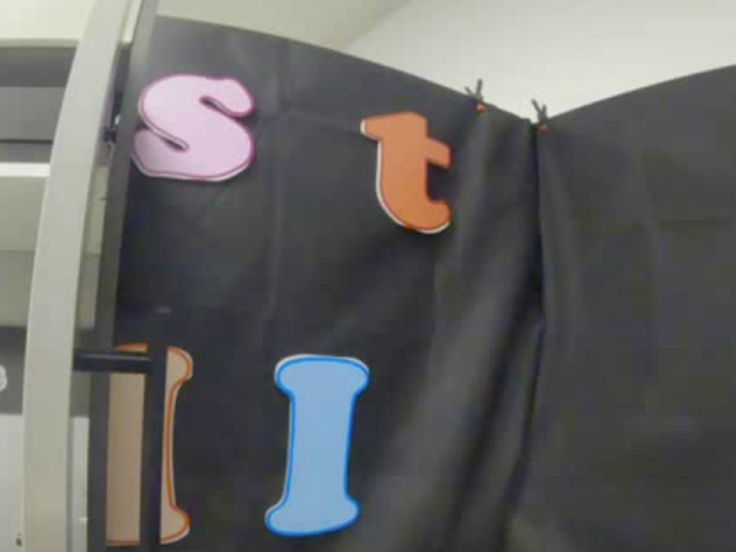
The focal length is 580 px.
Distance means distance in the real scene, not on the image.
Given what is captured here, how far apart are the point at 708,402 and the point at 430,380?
46.1cm

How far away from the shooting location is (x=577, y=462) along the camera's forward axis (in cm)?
85.6

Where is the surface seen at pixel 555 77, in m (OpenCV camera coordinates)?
(0.484, -0.587, 1.298)

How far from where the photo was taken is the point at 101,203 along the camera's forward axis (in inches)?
16.75

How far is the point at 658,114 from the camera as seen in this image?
95.7 centimetres

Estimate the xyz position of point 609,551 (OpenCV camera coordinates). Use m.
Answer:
(0.408, 0.443, 0.741)

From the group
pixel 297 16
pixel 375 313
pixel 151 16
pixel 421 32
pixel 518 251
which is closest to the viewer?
pixel 151 16

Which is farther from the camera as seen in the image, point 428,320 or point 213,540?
point 428,320

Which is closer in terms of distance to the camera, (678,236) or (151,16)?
(151,16)

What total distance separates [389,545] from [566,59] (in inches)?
51.77

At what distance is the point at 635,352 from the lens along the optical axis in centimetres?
85.4

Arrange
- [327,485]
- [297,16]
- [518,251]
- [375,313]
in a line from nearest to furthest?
[327,485] → [375,313] → [518,251] → [297,16]

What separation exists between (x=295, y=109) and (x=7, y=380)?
2.237 feet

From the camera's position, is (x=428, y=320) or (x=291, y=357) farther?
(x=428, y=320)

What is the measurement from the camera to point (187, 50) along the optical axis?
0.902m

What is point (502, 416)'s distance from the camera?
955mm

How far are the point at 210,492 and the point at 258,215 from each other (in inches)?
18.86

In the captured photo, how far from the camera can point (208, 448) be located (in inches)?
28.99

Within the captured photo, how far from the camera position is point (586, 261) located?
991 millimetres

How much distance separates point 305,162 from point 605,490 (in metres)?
0.763

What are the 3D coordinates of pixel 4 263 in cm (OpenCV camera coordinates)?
(-43.2, -4.3, 59.4)

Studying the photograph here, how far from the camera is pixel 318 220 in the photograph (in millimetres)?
910

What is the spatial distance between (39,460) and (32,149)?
66.9cm
